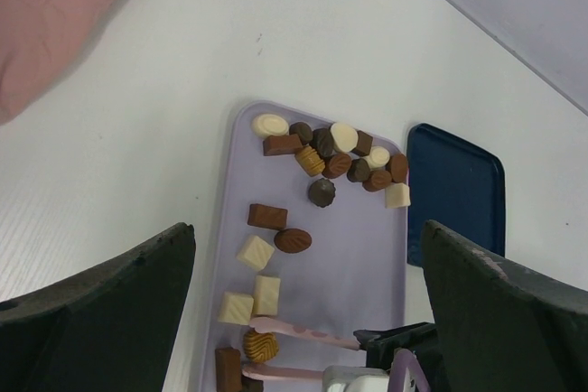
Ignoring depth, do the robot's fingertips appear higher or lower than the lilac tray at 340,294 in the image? higher
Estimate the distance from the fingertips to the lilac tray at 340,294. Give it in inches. 10.9 inches
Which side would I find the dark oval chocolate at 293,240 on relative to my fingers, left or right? left
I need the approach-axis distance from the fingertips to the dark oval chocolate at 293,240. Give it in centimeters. 11.3 centimeters
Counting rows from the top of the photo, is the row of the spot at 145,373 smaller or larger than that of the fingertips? larger
